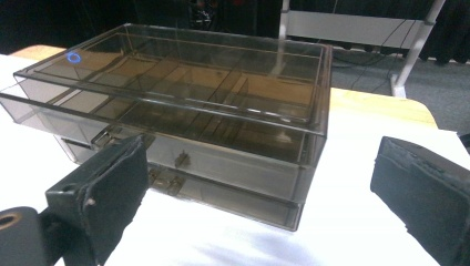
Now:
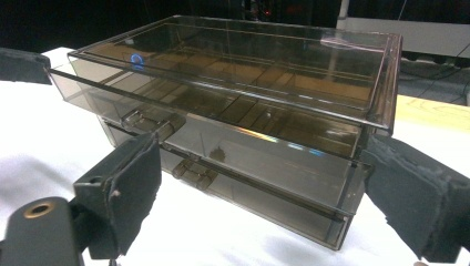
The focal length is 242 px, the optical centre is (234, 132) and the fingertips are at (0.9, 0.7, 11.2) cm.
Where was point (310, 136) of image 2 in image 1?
[262, 138]
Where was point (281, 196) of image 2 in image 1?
[243, 193]
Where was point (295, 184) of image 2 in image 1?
[254, 184]
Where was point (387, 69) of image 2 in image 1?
[322, 80]
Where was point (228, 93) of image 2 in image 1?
[188, 110]
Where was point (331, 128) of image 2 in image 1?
[280, 132]
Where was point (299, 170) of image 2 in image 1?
[257, 172]
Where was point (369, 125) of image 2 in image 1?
[310, 133]
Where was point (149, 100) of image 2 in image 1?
[114, 121]
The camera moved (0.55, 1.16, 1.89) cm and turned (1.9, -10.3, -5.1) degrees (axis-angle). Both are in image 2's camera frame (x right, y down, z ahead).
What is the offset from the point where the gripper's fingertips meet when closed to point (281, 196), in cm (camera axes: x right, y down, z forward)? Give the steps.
Match in image 1: (243, 193)
Lens distortion: small, but the parallax is too slight for a reliable depth
Depth by eye ≈ 15.6 cm
Right of the camera = (x - centre x) × depth / focal length = (281 - 234) × 15.6 / 242 = 3.0 cm
Down from the camera = (y - centre y) × depth / focal length = (196 - 132) × 15.6 / 242 = 4.1 cm
Offset = (right, down, depth) - fingertips = (3.0, 4.1, 15.6) - (0.9, 0.7, 11.2) = (2.1, 3.4, 4.4) cm
If I closed now, would that point be between the fingertips? no
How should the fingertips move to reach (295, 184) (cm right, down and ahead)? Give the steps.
Match in image 1: (254, 184)
Lens distortion: small
Without the rotation = (254, 184) rotated by (-1.9, 10.3, 5.1) degrees = (294, 198)
Disparity in y = 198 - 184 = 14 px
Pixels from centre = 198 - 132 = 66 px
Depth = (focal length × move down - pixels from centre × move ahead) / disparity = (242 × 1.16 - 66 × 1.89) / 14 = (280.72 - 124.74) / 14 = 155.98 / 14 = 11.1 cm
Right of the camera = (x - centre x) × depth / focal length = (295 - 234) × 11.1 / 242 = 2.8 cm
Down from the camera = (y - centre y) × depth / focal length = (184 - 132) × 11.1 / 242 = 2.4 cm
Offset = (right, down, depth) - fingertips = (2.8, 2.4, 11.1) - (0.9, 0.7, 11.2) = (1.9, 1.7, -0.1) cm
If I closed now, would that point be between the fingertips? maybe
